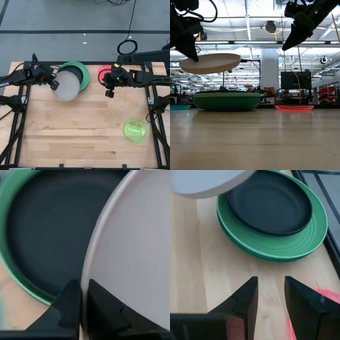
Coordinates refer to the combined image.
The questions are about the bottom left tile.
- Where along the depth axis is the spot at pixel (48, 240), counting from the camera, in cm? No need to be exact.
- The camera is 25 centimetres from the spot at pixel (48, 240).
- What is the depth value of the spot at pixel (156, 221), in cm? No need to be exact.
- Approximately 12 centimetres.
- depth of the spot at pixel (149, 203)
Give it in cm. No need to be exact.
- I'd say 12 centimetres.
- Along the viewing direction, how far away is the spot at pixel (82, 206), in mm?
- Around 272 millimetres.
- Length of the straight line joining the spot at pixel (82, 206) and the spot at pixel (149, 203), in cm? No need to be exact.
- approx 16 centimetres
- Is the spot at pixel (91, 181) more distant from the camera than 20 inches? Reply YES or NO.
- NO
